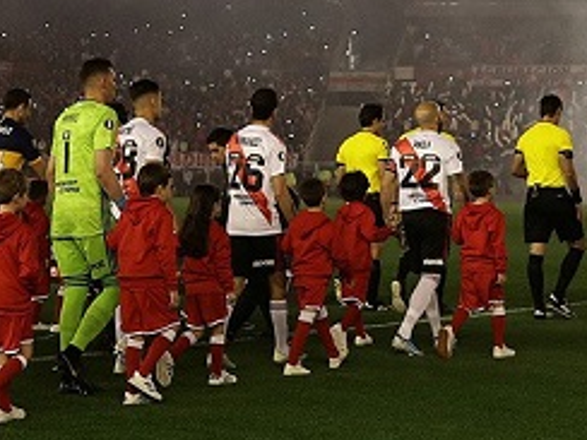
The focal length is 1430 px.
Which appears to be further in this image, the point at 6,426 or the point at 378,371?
the point at 378,371

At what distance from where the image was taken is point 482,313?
15.1 metres

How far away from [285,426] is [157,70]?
163 feet

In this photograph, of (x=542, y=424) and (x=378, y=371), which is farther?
(x=378, y=371)

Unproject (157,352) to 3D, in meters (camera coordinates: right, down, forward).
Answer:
(-0.90, 0.87, 9.42)

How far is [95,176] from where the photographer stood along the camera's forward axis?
32.0 ft

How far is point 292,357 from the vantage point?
1068cm

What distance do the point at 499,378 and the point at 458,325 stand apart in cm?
121

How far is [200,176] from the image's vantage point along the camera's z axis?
51675 mm

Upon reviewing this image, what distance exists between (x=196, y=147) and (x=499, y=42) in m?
12.8

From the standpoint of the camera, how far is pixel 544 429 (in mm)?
8631

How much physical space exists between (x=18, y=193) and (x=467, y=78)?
46.6 meters

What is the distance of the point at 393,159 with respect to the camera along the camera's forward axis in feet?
43.3

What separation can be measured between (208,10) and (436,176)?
46.6 meters

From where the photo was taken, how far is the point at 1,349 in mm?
8807

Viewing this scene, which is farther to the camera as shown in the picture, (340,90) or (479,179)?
(340,90)

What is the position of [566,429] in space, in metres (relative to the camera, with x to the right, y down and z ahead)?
(1.61, 1.24, 8.64)

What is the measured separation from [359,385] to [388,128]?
145ft

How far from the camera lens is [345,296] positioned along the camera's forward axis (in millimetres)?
11989

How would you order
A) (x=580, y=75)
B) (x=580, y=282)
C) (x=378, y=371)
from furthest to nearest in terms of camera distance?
(x=580, y=75) > (x=580, y=282) > (x=378, y=371)

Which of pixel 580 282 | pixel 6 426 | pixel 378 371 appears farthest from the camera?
pixel 580 282

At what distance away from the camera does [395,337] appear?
12.2 metres

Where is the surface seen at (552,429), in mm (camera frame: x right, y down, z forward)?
(1529, 1236, 8633)
